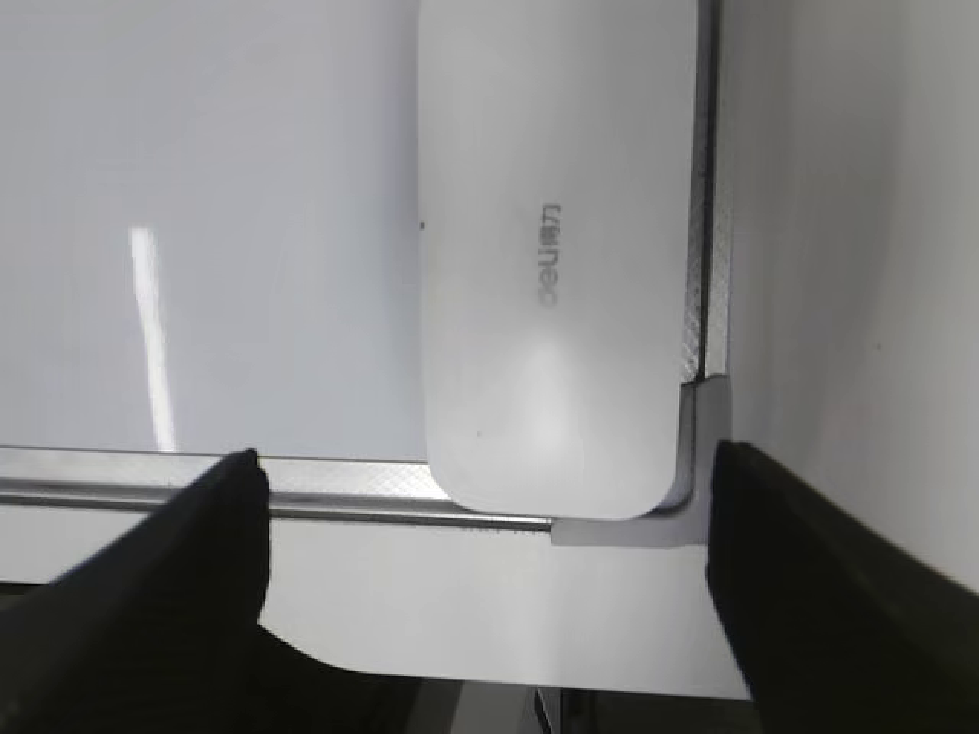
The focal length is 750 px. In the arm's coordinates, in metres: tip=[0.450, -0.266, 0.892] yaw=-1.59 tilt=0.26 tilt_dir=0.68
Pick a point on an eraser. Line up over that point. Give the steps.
Eraser: at (551, 260)
Going straight down, the gripper lands at: (524, 384)
Gap right in the image ≈ 0.005 m
Gap up in the image ≈ 0.030 m
Image right, in the arm's axes = (cos(yaw), sin(yaw)) = (cos(-1.59), sin(-1.59)) = (-0.019, -1.000)
Image up, in the arm's axes = (-sin(yaw), cos(yaw)) = (1.000, -0.019)
Move = gap right · image right + gap up · image up = 0.005 · (-0.019, -1.000) + 0.030 · (1.000, -0.019) = (0.030, -0.006) m
Target = tip + move = (0.450, -0.266) + (0.030, -0.006) = (0.480, -0.272) m
Length of the move = √(0.030² + (-0.006)²) = 0.031 m
Lined up before the move (within 0.02 m)? 0.031 ≥ 0.02, so no
